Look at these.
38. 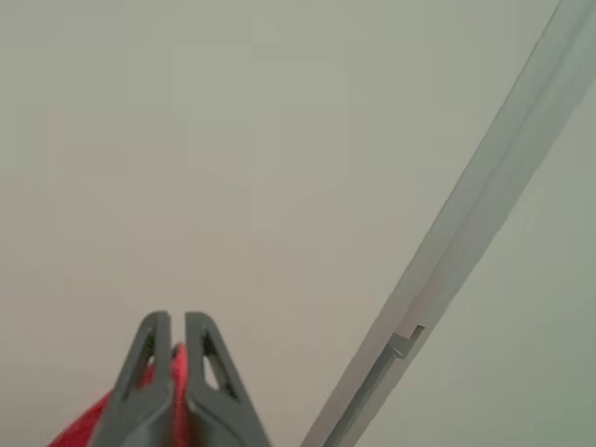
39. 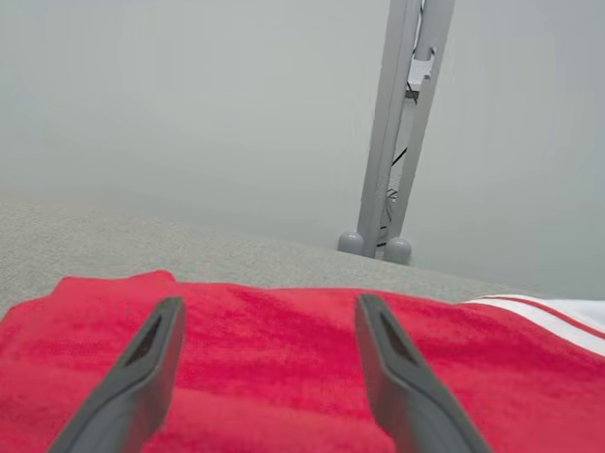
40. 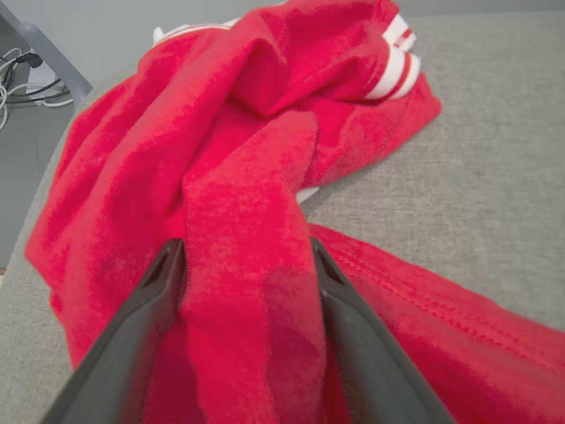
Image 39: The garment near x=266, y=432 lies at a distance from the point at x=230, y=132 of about five hundred thirty-five millimetres.
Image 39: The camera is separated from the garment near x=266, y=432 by one hundred sixty-four millimetres.
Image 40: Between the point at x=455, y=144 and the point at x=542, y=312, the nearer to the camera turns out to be the point at x=542, y=312.
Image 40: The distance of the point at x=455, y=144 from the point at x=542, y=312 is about seventy-six millimetres.
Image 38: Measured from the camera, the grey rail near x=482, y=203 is four hundred eight millimetres away.
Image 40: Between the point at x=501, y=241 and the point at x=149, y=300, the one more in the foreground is the point at x=149, y=300.
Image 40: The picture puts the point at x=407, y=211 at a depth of one hundred thirty-two millimetres.
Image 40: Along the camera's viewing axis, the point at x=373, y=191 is one hundred thirty-eight millimetres out.
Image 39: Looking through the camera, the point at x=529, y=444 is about one hundred ninety-four millimetres away.
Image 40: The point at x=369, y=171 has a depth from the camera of one hundred forty-three millimetres.
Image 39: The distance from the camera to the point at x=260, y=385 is two hundred five millimetres.
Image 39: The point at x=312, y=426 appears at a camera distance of one hundred seventy-one millimetres.
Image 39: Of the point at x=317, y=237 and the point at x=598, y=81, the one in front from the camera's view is the point at x=598, y=81.
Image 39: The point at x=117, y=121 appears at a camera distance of six hundred eighty-six millimetres.
